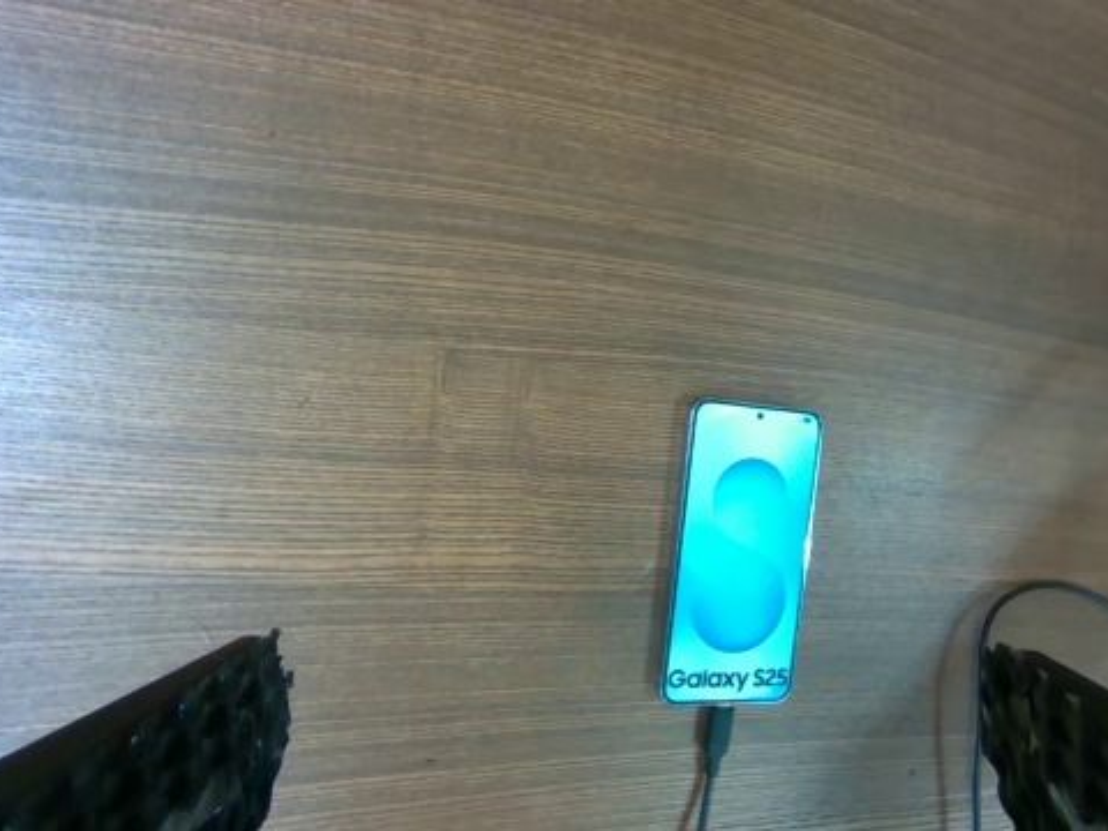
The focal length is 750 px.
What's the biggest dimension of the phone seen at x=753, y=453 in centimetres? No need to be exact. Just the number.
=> 14
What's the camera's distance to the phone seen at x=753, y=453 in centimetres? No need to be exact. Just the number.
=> 36
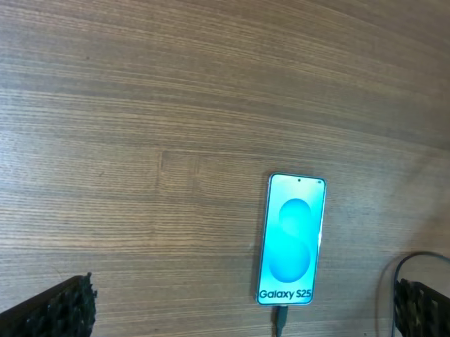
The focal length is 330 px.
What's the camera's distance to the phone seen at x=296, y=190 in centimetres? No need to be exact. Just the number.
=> 36
